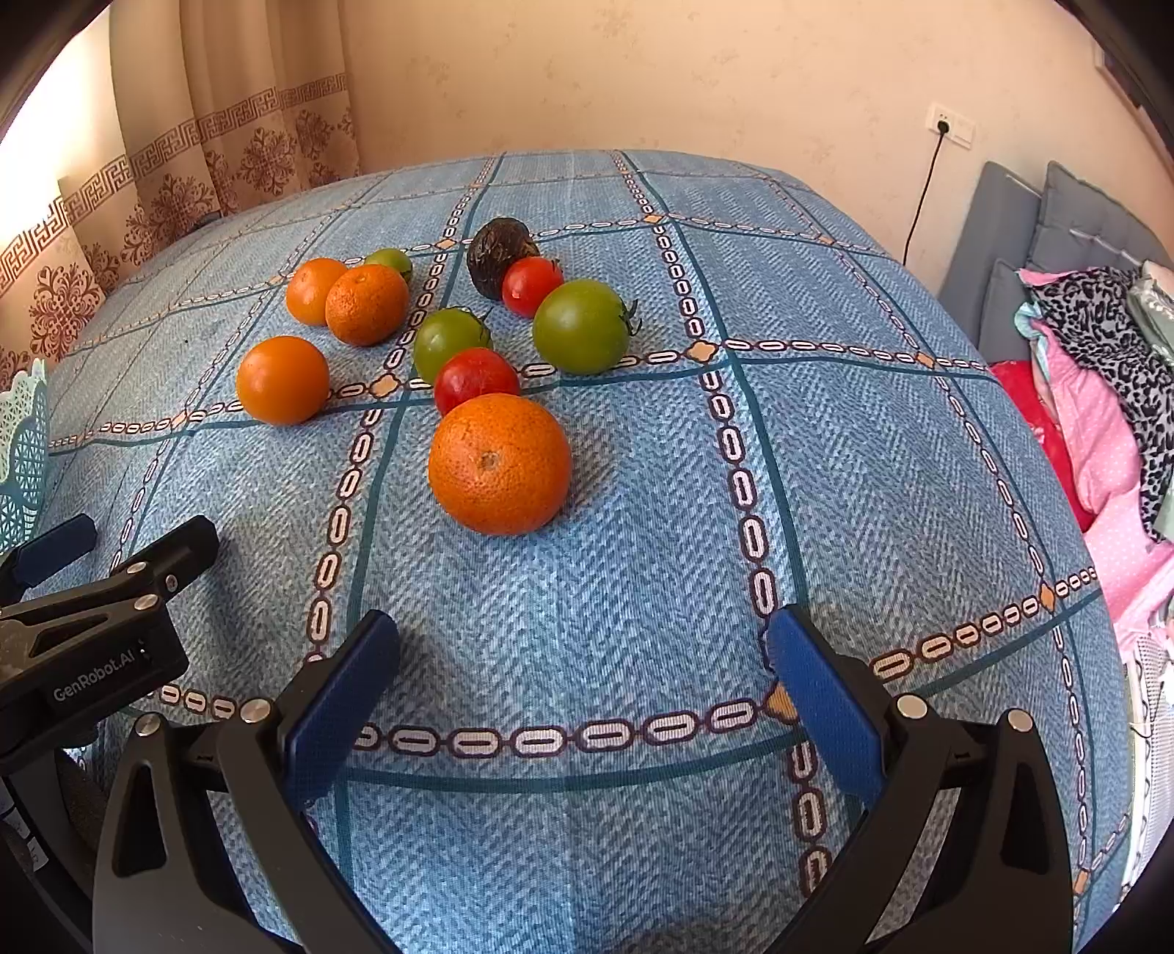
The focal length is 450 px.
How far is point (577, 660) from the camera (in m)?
0.106
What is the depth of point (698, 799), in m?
0.082
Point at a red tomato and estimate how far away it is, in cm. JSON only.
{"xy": [475, 372], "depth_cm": 13.5}
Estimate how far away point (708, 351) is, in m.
0.169
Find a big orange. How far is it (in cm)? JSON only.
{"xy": [499, 461], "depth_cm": 10.8}
